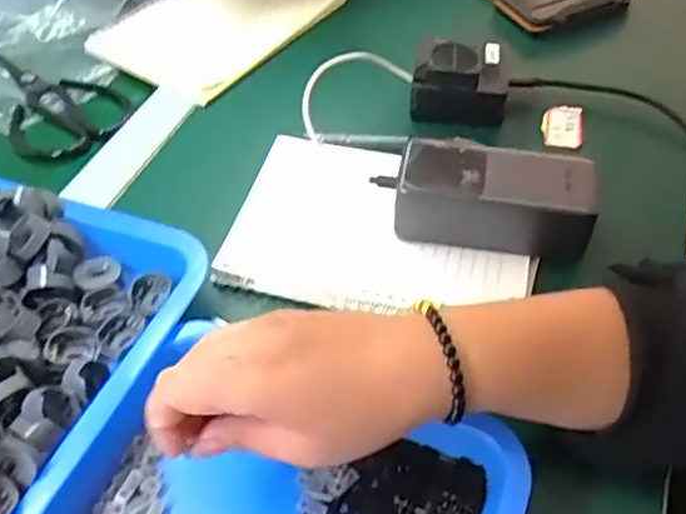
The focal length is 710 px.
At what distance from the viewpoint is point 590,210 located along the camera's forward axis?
17.26 inches

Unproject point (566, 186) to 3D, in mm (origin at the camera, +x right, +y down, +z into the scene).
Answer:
(145, -45, 451)

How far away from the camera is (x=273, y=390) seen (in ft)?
1.030

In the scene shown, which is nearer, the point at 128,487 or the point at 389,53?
the point at 128,487

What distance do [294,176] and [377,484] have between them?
25.3 centimetres

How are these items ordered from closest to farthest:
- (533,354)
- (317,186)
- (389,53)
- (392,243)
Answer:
(533,354)
(392,243)
(317,186)
(389,53)

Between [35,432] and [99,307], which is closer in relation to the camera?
[35,432]

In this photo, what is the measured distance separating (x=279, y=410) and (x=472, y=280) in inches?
8.46

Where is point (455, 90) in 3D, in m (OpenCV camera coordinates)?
(0.088, -0.129, 0.548)

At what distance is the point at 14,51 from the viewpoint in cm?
64.3

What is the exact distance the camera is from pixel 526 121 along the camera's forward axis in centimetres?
57.0

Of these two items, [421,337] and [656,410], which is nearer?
[421,337]

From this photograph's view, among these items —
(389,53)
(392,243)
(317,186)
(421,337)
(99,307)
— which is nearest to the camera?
(421,337)

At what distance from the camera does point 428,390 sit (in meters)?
0.318

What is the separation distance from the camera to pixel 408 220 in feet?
1.533

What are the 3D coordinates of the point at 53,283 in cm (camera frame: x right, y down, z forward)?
(-17.1, 1.6, 43.7)

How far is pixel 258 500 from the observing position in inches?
14.75

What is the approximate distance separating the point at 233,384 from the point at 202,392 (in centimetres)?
1.5

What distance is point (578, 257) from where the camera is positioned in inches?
18.15

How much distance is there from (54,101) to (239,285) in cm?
26.4

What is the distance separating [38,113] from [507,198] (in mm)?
395

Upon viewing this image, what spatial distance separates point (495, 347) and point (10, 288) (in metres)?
0.279

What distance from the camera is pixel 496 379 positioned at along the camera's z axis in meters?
0.363
